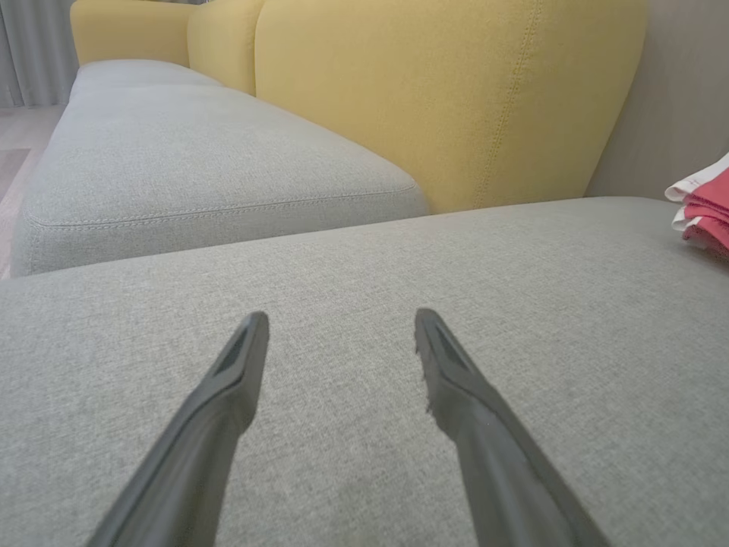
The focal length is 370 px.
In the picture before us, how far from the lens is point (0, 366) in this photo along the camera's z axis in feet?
0.473

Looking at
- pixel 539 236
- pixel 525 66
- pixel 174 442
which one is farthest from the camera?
pixel 525 66

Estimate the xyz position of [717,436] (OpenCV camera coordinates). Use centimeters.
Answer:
(14.8, 6.8, 15.4)

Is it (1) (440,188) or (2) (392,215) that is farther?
(1) (440,188)

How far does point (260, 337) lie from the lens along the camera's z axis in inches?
3.66

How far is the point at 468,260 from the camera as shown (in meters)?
0.271

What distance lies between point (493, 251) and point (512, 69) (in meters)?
0.363

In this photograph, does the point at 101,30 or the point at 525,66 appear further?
the point at 101,30

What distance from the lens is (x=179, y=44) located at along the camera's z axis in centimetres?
217.2

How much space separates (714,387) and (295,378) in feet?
0.655

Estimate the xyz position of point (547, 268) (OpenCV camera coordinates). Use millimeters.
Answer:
(128, -3, 268)

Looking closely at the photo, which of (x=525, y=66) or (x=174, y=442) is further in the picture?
(x=525, y=66)

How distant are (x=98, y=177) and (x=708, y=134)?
0.876 metres

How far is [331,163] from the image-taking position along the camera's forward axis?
1.825ft

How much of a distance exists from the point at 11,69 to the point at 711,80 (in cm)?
374.2

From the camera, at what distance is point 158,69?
1686mm

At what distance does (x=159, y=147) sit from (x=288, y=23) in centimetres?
76.5

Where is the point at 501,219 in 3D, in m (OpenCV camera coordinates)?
(0.134, -0.052, 0.374)

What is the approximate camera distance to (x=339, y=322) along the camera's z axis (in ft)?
0.629

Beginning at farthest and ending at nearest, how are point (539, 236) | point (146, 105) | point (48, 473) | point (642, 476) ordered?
1. point (146, 105)
2. point (539, 236)
3. point (642, 476)
4. point (48, 473)

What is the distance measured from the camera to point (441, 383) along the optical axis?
0.265 feet

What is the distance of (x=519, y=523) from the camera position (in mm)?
52

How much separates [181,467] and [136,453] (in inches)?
3.22
